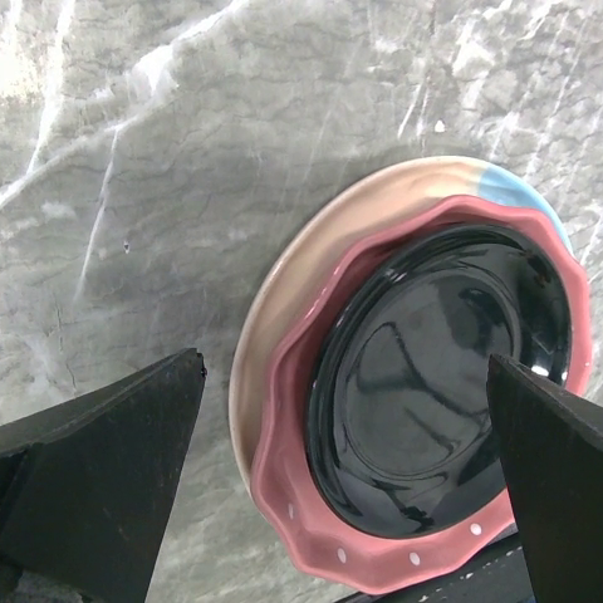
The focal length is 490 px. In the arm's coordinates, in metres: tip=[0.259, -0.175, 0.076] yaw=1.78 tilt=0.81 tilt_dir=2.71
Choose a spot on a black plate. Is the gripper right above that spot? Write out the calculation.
Black plate: pixel (403, 449)
Spot straight below the gripper: (296, 331)
Offset right in the image ≈ 0.054 m
Offset up in the image ≈ -0.068 m
Image right, in the arm's axes = (cos(yaw), sin(yaw)) = (cos(1.78), sin(1.78)) = (-0.208, 0.978)
Image up, in the arm's axes = (-sin(yaw), cos(yaw)) = (-0.978, -0.208)
Move = offset right × image right + offset up × image up = 0.054 × (-0.208, 0.978) + (-0.068) × (-0.978, -0.208) = (0.055, 0.067) m
New position = tip + move = (0.259, -0.175) + (0.055, 0.067) = (0.314, -0.108) m
Distance to move = √(0.055² + 0.067²) = 0.087 m
Lined up (within 0.02 m)? 0.087 ≥ 0.02, so no
